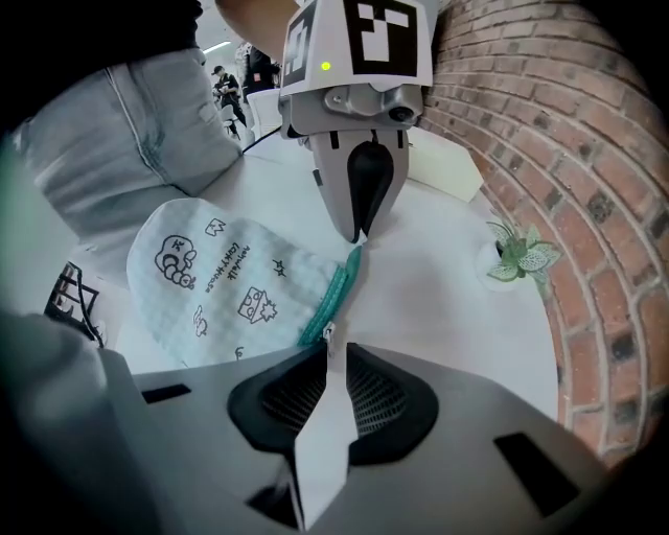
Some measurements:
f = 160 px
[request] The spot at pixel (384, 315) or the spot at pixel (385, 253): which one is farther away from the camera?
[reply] The spot at pixel (385, 253) sits farther back.
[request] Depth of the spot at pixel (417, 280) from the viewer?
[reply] The spot at pixel (417, 280) sits about 5.9 inches away.
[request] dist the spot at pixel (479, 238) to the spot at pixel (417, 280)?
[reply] About 6.3 inches apart.
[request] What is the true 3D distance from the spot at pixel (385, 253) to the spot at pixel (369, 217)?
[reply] It's about 1.7 inches.
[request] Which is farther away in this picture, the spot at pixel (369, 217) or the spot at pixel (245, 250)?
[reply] I think the spot at pixel (369, 217).
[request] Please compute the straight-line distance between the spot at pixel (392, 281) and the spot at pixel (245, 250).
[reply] They're about 5.3 inches apart.
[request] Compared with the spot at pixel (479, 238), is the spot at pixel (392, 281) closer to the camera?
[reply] Yes.
